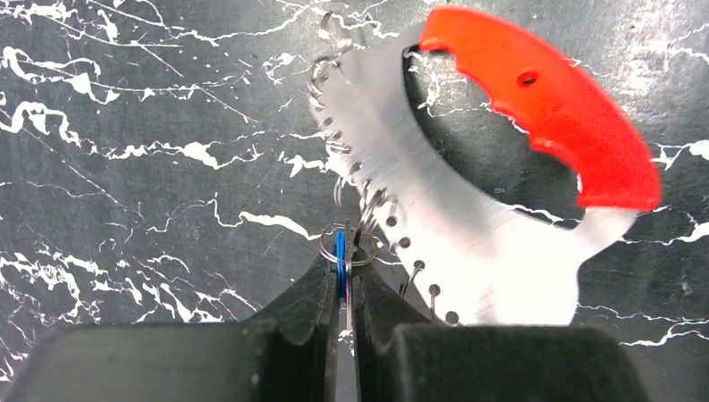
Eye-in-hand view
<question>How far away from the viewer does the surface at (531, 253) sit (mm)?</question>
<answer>approximately 177 mm</answer>
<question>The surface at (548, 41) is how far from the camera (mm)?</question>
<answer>approximately 162 mm</answer>
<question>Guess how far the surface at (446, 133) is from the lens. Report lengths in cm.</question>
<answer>approximately 18.5 cm</answer>
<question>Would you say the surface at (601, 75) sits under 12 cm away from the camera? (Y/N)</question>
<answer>N</answer>
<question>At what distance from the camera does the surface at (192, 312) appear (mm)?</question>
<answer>approximately 278 mm</answer>
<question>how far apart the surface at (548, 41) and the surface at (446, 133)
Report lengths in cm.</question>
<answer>approximately 5.6 cm</answer>
